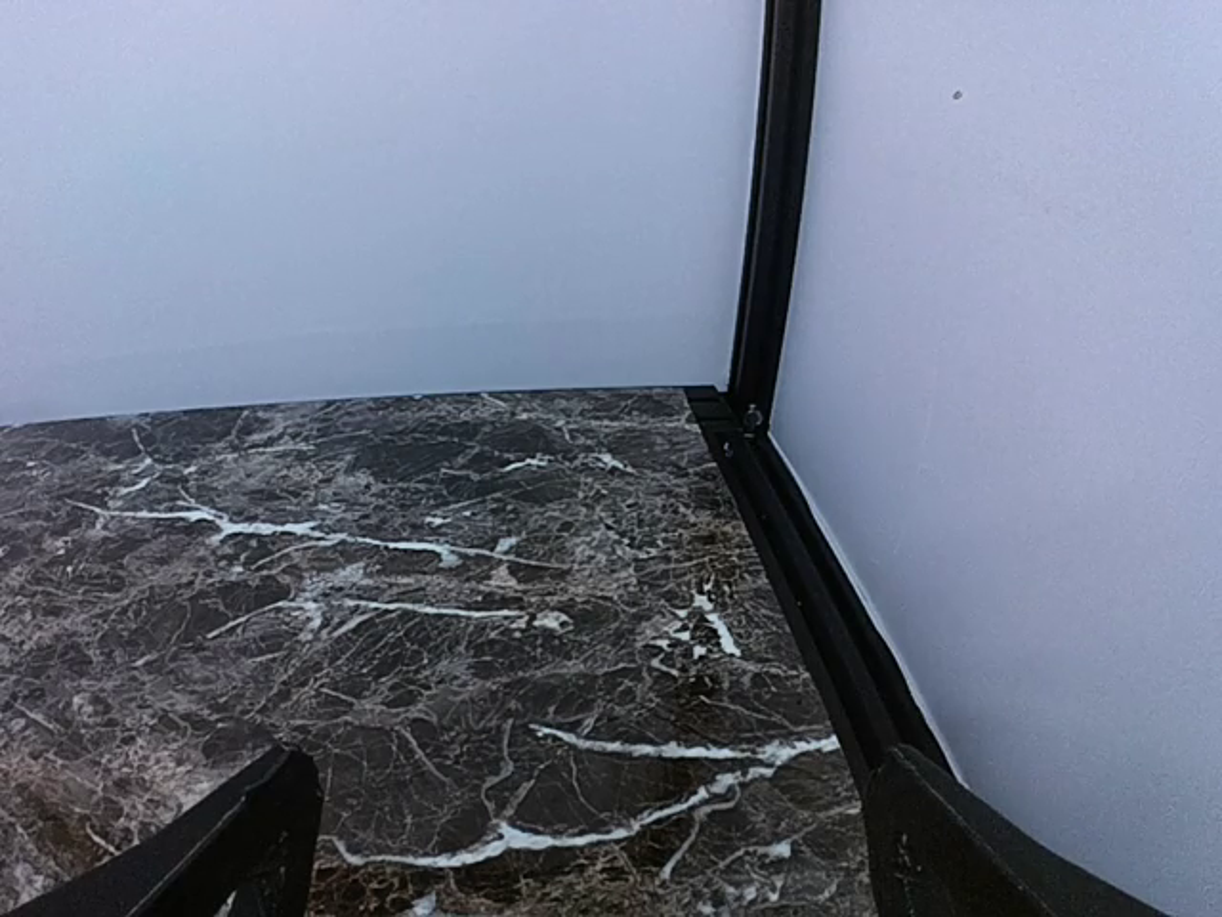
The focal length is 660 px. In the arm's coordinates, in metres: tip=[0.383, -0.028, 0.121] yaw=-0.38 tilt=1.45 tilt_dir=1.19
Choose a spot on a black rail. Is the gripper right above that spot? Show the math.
Black rail: at (821, 574)
Spot straight below the gripper: below the image
Error right in the image ~ 0.134 m
Error up in the image ~ 0.219 m
Image right, in the arm's axes = (cos(yaw), sin(yaw)) = (cos(-0.38), sin(-0.38)) = (0.929, -0.371)
Image up, in the arm's axes = (-sin(yaw), cos(yaw)) = (0.371, 0.929)
Move = error right * image right + error up * image up = 0.134 * (0.929, -0.371) + 0.219 * (0.371, 0.929) = (0.206, 0.154) m
Target = tip + move = (0.383, -0.028) + (0.206, 0.154) = (0.589, 0.126) m
Length of the move = sqrt(0.206**2 + 0.154**2) = 0.257 m
Lined up (within 0.02 m)? 0.257 >= 0.02, so no
